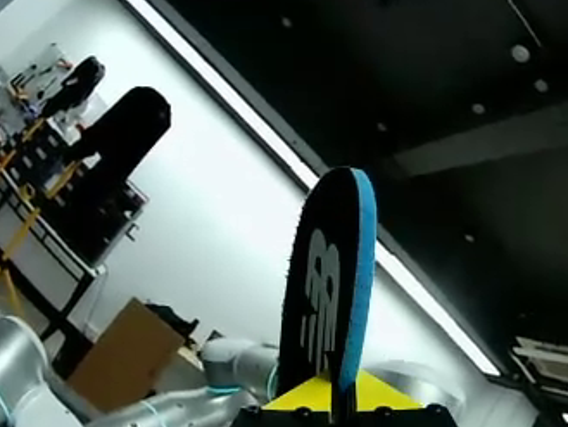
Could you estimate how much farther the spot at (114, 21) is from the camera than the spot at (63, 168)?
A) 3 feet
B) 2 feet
B)
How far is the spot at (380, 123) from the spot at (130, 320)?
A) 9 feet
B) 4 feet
A)
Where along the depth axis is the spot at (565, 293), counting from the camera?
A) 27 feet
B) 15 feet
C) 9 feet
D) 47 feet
C)
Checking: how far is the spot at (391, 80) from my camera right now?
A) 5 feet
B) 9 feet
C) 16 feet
B)
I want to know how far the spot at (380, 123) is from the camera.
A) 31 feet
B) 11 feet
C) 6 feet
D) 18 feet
B)
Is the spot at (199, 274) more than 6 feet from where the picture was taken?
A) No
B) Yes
B)
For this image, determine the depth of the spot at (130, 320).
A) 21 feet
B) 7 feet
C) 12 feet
B)
